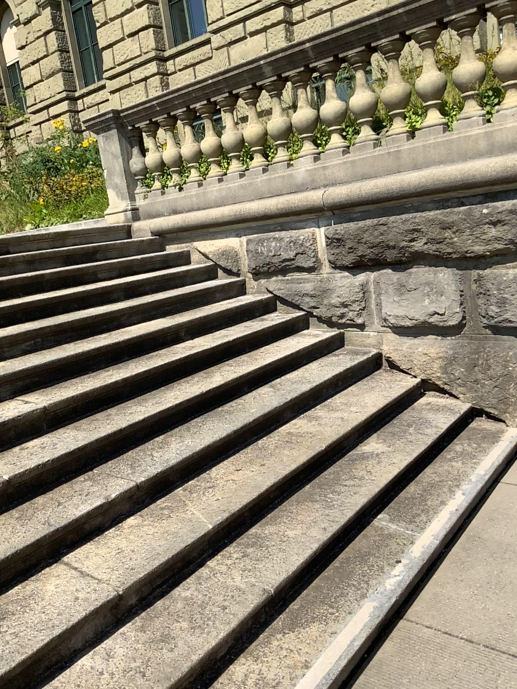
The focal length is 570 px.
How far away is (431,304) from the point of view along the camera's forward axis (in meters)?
3.92

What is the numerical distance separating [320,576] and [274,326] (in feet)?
7.66

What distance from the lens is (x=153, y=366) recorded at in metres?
3.49

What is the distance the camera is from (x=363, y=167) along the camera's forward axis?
4.14 meters

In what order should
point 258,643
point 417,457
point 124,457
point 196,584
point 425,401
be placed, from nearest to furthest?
point 258,643 < point 196,584 < point 124,457 < point 417,457 < point 425,401

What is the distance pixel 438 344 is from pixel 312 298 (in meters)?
1.04

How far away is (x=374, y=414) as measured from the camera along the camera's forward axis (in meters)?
3.56

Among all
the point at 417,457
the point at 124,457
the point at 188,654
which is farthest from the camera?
the point at 417,457

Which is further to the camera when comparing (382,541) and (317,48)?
(317,48)

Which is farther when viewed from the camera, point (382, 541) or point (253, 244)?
point (253, 244)

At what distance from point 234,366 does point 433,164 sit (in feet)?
6.11

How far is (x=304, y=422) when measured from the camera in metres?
3.36

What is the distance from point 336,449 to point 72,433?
142 cm

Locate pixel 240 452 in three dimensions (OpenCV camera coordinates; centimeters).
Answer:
(-9, 60, 299)

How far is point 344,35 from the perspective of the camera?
13.3 feet

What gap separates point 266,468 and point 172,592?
823 mm

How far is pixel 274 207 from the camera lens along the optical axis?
4496mm

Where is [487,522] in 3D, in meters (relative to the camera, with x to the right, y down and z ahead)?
(1.14, 0.92, 2.85)

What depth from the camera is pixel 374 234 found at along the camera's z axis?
402 cm

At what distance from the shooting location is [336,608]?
85.0 inches

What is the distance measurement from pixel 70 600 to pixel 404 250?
2.99 metres

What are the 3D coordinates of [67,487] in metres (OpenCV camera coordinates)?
(-0.82, 0.65, 2.47)

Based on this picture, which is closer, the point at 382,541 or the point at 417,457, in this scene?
the point at 382,541
